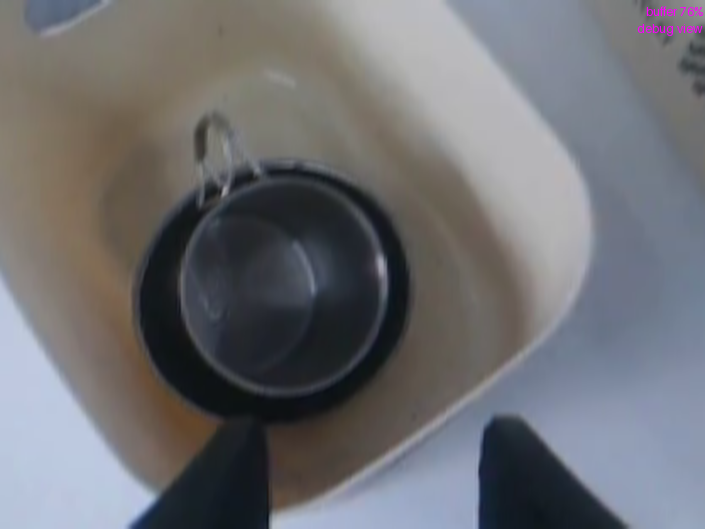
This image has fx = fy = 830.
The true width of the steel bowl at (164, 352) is 4.9 inches.
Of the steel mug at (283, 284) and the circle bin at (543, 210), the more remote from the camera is the steel mug.
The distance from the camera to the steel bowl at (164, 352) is 14.8 inches.
